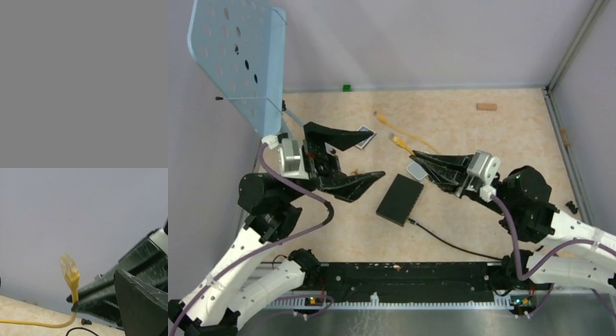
How far apart, point to point, are the point at 121,285 and the point at 164,229?
[A] 28 centimeters
[B] 14 centimeters
[C] 56 centimeters
B
What is the distance between the camera and the point at 14,326?
[A] 121 centimeters
[B] 77 centimeters
[C] 295 centimeters
[D] 189 centimeters
B
From where this photo was taken, how far away is the point at 121,285?
[A] 51 centimeters
[B] 14 centimeters
[C] 99 centimeters
[D] 27 centimeters
B
